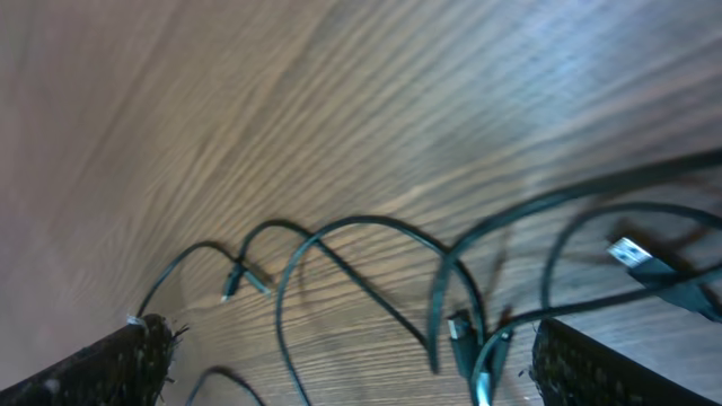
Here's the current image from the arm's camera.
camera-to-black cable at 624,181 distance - 16.5 cm
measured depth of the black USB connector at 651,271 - 16.2 cm
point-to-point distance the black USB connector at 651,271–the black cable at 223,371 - 38.7 cm
